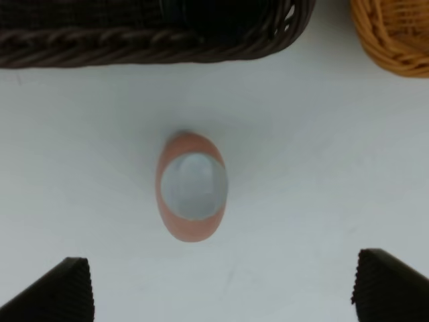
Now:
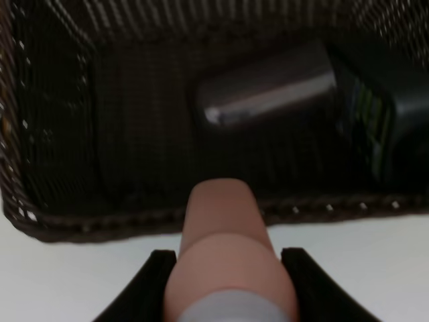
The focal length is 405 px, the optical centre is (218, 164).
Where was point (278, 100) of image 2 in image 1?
out of view
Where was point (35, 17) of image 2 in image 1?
out of view
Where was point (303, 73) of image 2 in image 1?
out of view
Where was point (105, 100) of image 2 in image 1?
out of view
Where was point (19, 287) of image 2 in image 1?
out of view
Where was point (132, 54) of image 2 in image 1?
out of view
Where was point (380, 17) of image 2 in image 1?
out of view
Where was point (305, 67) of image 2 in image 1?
out of view
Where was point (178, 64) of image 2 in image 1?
out of view
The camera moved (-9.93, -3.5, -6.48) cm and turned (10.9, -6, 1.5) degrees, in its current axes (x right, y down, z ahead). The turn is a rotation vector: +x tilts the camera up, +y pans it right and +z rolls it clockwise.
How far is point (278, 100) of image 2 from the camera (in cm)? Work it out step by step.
In image 1: out of view, so can't triangulate
Depth by eye ≈ 27.8 cm
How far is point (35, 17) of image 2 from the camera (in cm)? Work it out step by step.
In image 1: out of view, so can't triangulate
Depth by eye ≈ 28.3 cm
